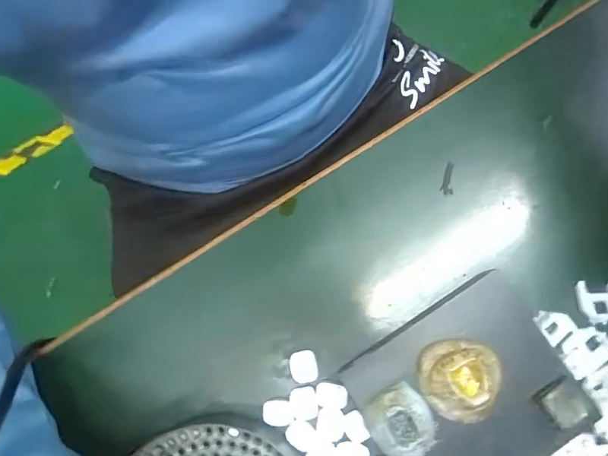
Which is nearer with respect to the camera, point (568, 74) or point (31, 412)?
point (31, 412)

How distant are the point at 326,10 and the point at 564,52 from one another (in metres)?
0.190

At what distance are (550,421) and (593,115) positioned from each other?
0.213 metres

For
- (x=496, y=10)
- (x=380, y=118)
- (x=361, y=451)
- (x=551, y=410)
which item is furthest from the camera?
(x=496, y=10)

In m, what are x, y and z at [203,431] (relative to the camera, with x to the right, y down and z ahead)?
(-0.053, 0.109, 0.234)

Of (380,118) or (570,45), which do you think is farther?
(380,118)

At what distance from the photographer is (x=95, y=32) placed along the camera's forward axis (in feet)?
0.853

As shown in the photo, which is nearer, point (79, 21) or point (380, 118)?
point (79, 21)

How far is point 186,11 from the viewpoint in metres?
0.271

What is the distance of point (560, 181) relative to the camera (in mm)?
334

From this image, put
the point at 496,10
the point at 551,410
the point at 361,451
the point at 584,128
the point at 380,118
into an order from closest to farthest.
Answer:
the point at 551,410, the point at 361,451, the point at 584,128, the point at 380,118, the point at 496,10

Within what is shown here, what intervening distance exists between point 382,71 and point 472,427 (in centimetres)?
36.2

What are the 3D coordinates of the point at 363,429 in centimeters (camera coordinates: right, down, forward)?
(3.3, 11.0, 23.1)

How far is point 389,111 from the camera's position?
0.468 m

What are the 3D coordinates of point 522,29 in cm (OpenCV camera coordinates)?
(65.0, -58.9, 122.0)

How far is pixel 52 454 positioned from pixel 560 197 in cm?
37.3

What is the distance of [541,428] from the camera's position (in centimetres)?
20.6

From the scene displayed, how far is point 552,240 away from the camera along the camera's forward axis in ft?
1.124

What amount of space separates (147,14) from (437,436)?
0.287 m

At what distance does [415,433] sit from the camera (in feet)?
0.694

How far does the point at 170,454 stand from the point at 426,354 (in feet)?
0.476

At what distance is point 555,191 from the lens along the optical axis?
1.111 ft

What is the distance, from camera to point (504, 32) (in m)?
1.261
